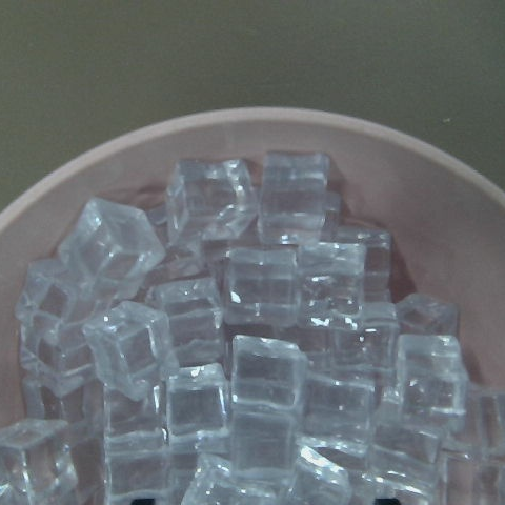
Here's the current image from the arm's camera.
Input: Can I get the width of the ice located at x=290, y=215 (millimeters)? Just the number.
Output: 20
